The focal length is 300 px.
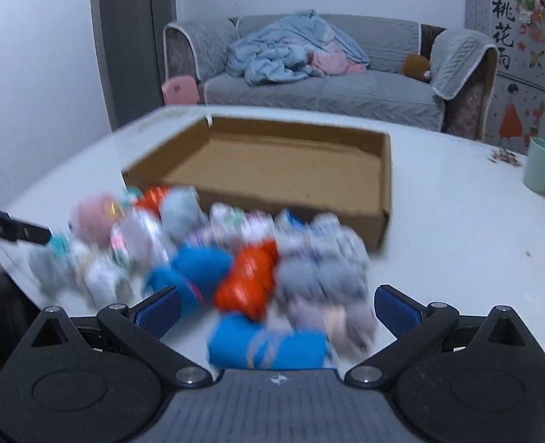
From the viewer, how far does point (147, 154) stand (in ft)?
1.265

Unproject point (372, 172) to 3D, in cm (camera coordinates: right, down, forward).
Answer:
(14.5, -7.1, 40.9)

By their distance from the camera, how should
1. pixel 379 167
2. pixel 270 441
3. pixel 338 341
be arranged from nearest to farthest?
1. pixel 270 441
2. pixel 338 341
3. pixel 379 167

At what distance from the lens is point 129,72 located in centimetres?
192.5

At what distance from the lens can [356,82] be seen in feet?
4.119

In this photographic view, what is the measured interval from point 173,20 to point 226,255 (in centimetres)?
222.2

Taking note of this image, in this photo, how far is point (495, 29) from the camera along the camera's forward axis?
88.4 cm

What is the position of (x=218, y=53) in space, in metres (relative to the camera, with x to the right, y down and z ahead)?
(-0.306, -0.935, 1.450)

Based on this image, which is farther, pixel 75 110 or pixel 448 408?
pixel 75 110

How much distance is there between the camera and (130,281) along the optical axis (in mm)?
267

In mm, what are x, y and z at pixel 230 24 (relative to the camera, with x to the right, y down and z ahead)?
(-273, -1264, 1589)

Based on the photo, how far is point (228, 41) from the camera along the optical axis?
1.518m

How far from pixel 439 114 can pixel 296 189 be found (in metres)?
1.065

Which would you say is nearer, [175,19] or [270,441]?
[270,441]

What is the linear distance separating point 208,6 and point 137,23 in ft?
1.847

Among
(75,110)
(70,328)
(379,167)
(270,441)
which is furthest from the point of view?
(75,110)

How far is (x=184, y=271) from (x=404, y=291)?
7.47 inches

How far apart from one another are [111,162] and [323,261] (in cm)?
46.0

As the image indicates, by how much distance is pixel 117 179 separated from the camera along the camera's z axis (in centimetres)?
44.2

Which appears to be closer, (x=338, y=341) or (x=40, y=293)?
(x=338, y=341)

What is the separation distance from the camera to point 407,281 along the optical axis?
0.253 m

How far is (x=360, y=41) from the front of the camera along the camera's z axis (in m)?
1.467

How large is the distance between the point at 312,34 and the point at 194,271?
1661mm
